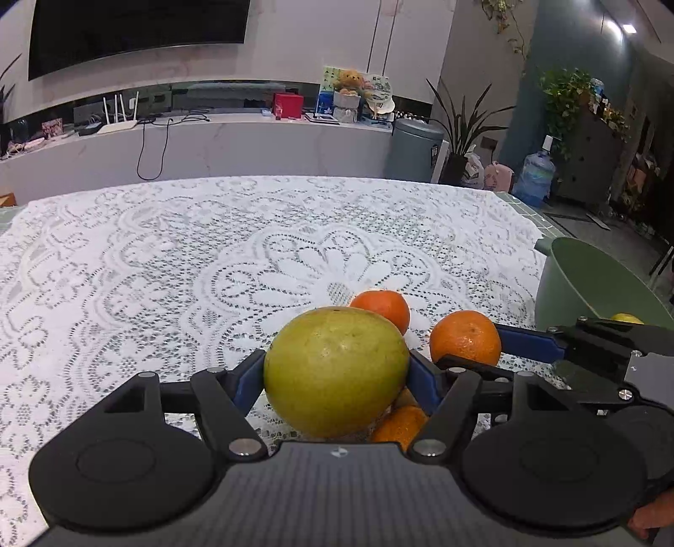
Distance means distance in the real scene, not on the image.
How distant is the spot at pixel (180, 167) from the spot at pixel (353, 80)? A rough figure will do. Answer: approximately 102 cm
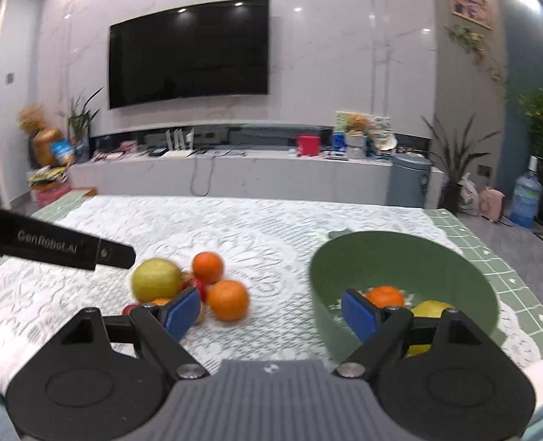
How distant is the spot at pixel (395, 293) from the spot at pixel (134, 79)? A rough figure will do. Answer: approximately 208 cm
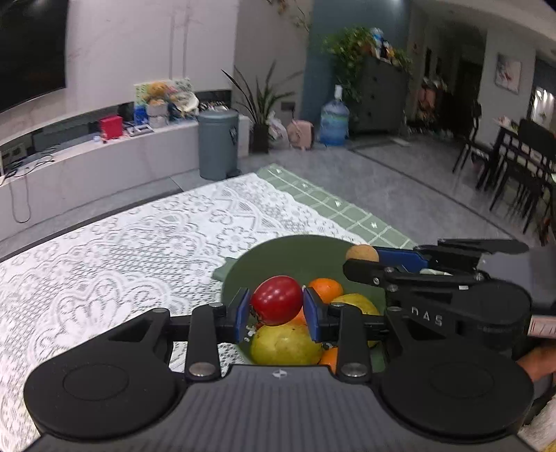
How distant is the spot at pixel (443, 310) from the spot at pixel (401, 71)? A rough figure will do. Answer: approximately 356 cm
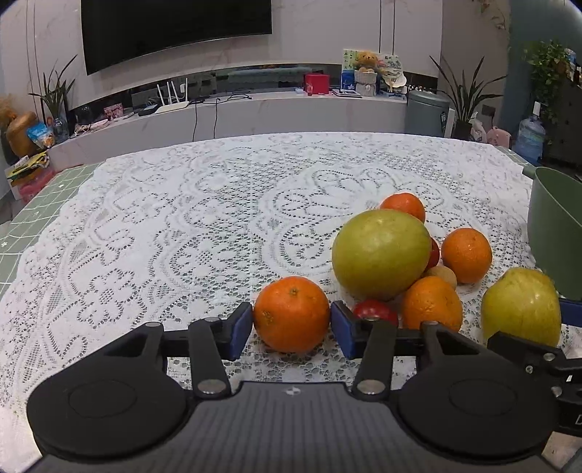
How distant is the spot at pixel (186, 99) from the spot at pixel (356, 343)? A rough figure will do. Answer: approximately 175 cm
